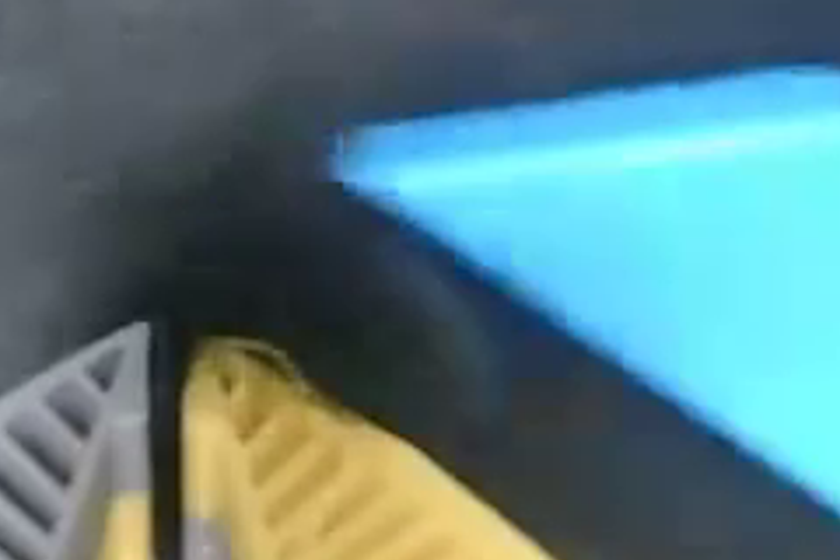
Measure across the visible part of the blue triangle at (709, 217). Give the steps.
True size ≈ 2.8 cm
Opposite edges: (613, 363), (811, 66)
Apparent size = sqrt((811 - 613)^2 + (363 - 66)^2) = 357 px
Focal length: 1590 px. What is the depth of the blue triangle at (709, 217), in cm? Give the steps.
Depth = focal length * true size / apparent size = 1590 * 2.8 / 357 = 12.5 cm
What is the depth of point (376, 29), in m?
0.117
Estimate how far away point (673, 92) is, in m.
0.119
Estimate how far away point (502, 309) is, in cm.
12.6
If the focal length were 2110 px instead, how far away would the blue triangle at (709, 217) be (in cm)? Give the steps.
Depth = focal length * true size / apparent size = 2110 * 2.8 / 357 = 16.5 cm
